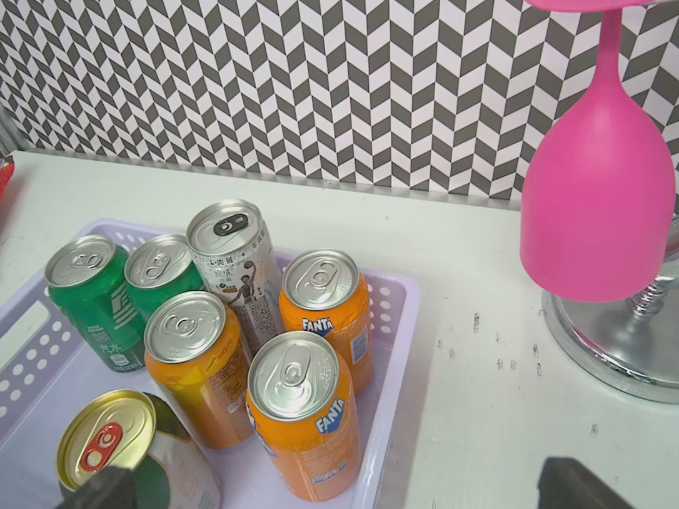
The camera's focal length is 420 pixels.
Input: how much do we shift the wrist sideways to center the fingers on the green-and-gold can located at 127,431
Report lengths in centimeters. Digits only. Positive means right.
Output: -10.6
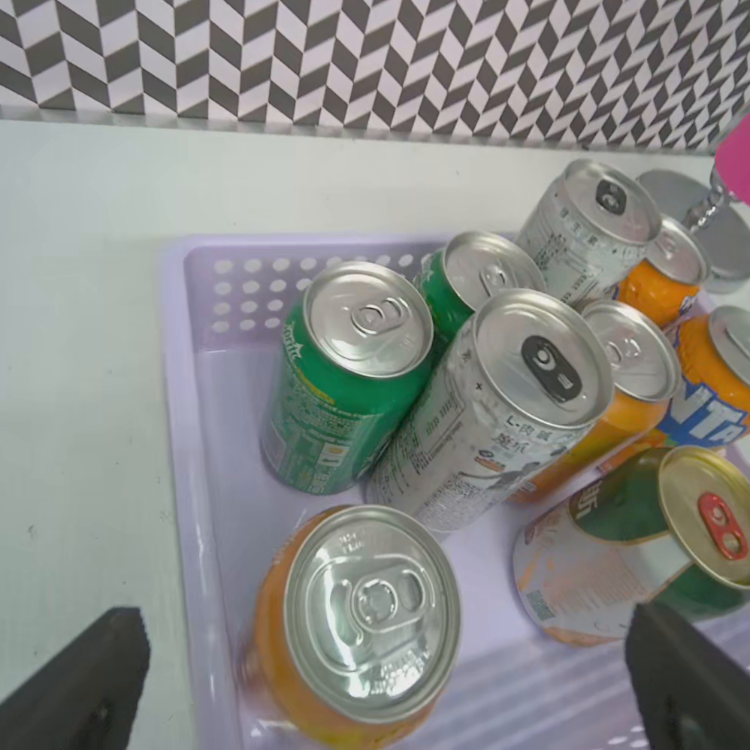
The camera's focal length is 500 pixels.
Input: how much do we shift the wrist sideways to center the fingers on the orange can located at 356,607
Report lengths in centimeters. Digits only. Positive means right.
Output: -0.3
